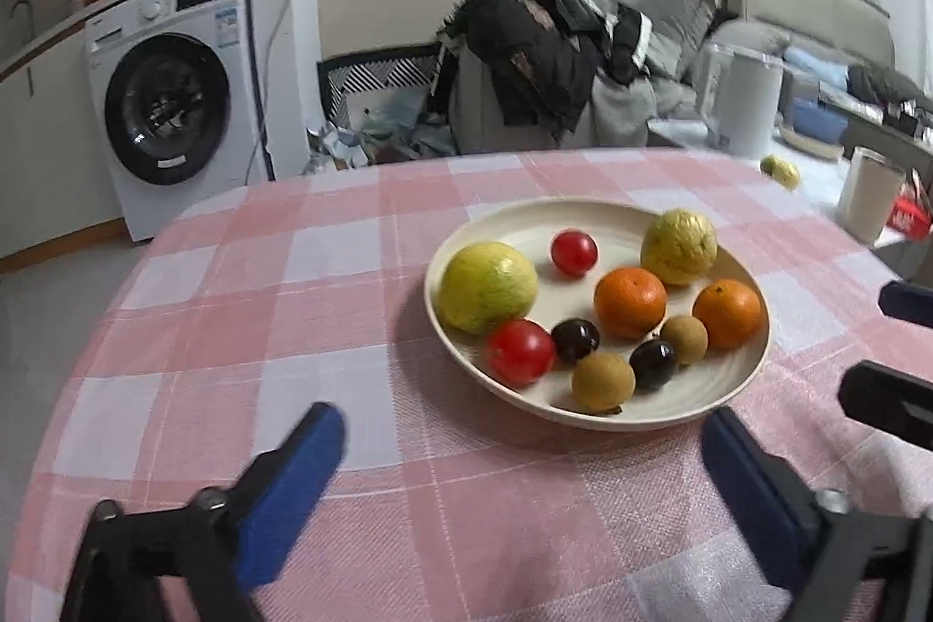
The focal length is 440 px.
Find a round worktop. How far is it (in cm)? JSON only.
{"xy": [265, 292], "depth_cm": 26.0}
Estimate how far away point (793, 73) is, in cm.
130.3
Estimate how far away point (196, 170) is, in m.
1.03
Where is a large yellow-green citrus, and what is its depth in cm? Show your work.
Pixel: (488, 286)
Edges: (469, 335), (505, 243)
Size in pixels = √((505 − 469)² + (335 − 243)²) = 99 px
Real size ≈ 4.9 cm
Distance from the camera = focal length × real size ÷ size in pixels = 440 × 4.9 ÷ 99 = 21.8 cm
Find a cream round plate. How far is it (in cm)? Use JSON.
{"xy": [747, 270], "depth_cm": 25.3}
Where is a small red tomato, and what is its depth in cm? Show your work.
Pixel: (573, 253)
Edges: (574, 229), (574, 280)
Size in pixels = 280 − 229 = 51 px
Real size ≈ 3.2 cm
Distance from the camera = focal length × real size ÷ size in pixels = 440 × 3.2 ÷ 51 = 27.6 cm
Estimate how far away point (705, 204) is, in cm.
39.2
